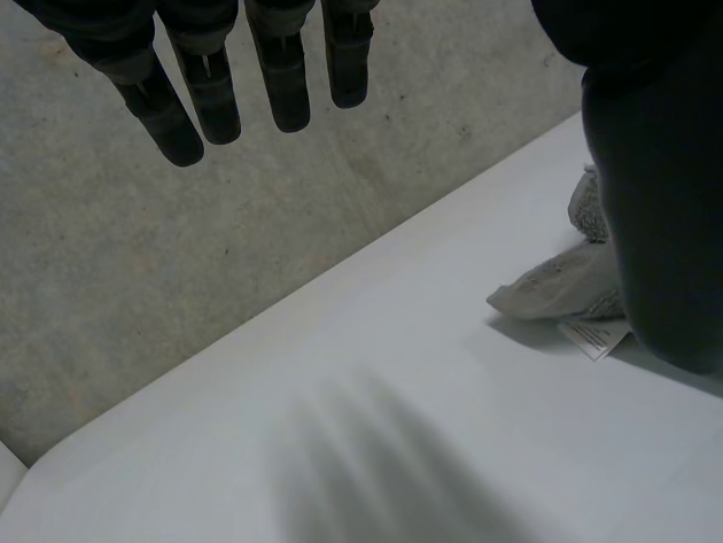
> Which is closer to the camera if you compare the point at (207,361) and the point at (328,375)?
That would be the point at (328,375).
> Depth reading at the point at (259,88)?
I'd say 0.61 m.
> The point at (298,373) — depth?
Looks like 0.42 m.
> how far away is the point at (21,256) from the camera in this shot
Close to 0.54 m.
